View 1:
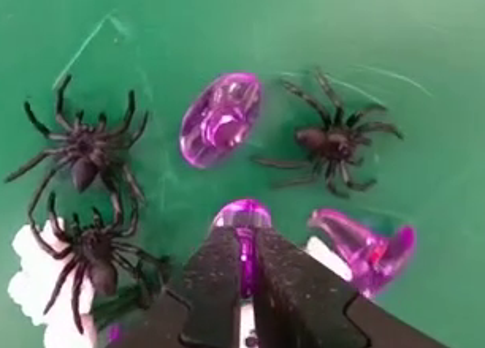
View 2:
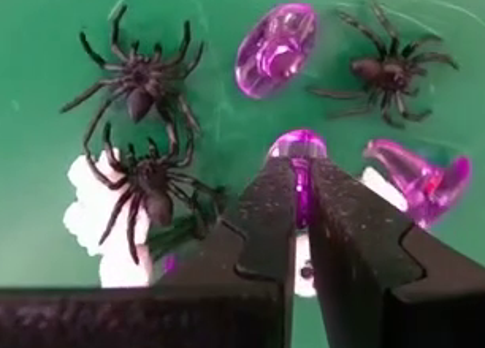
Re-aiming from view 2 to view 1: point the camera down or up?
up

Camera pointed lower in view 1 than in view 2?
no

